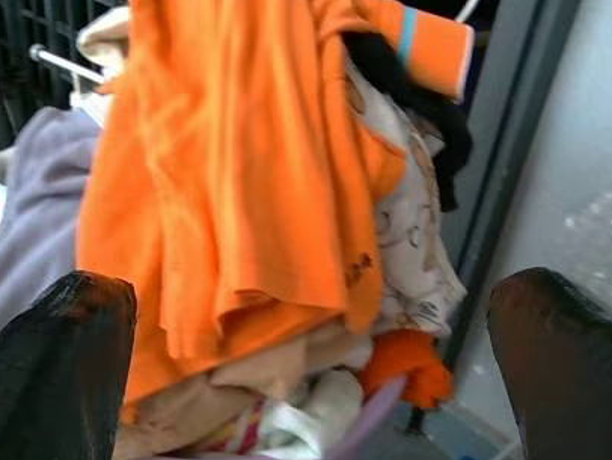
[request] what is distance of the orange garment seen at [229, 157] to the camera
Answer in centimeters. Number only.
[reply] 31.2
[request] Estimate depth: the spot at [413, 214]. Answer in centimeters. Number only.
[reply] 39.9
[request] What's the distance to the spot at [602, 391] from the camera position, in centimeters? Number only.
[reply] 7.3
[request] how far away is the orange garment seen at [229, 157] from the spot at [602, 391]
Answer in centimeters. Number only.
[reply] 25.6
